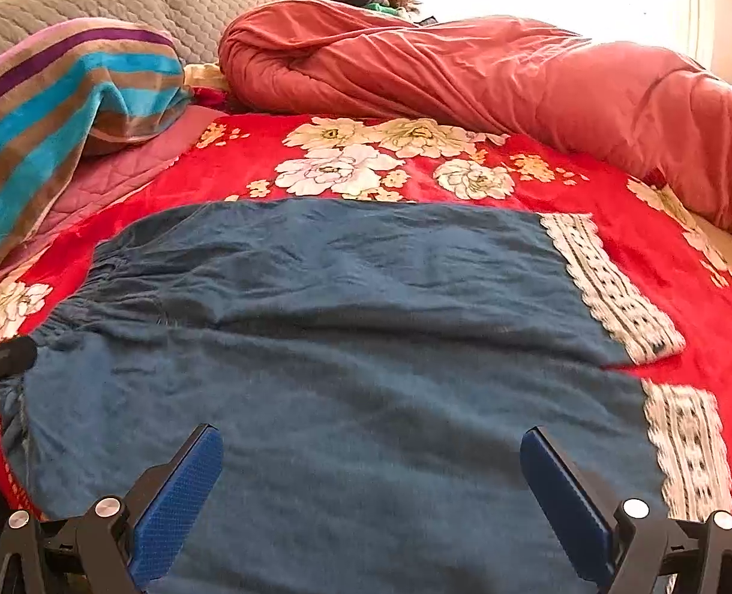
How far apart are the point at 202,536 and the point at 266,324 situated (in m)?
0.134

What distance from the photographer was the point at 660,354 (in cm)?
20.9

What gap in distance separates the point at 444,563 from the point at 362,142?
525mm

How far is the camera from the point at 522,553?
0.120m

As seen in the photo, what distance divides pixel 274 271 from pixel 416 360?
0.127 m

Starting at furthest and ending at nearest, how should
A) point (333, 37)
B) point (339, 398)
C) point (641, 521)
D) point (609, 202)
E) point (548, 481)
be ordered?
1. point (333, 37)
2. point (609, 202)
3. point (339, 398)
4. point (548, 481)
5. point (641, 521)

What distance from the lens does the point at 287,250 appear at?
0.931ft

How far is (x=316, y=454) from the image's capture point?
6.42 inches

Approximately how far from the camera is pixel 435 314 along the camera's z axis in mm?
217

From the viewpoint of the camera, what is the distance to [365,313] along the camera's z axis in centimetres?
22.0

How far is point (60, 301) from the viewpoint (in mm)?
242

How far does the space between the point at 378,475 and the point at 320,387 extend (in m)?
0.059

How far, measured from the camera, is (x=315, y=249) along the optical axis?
1.005 ft

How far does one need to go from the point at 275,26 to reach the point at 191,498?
88.2 centimetres

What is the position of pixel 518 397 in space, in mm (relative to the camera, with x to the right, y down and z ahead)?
(84, 54, 186)

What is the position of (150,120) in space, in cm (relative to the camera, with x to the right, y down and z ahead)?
(-38.8, -32.9, 52.7)

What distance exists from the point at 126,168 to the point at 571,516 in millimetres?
706

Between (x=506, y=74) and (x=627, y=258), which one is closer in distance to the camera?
(x=627, y=258)

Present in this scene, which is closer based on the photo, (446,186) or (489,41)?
(446,186)

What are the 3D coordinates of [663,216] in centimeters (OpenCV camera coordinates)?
(42.4, -12.7, 39.0)

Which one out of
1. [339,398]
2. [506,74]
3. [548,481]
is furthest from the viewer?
[506,74]

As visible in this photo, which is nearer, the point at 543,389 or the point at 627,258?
the point at 543,389

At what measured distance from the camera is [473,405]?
0.182 meters
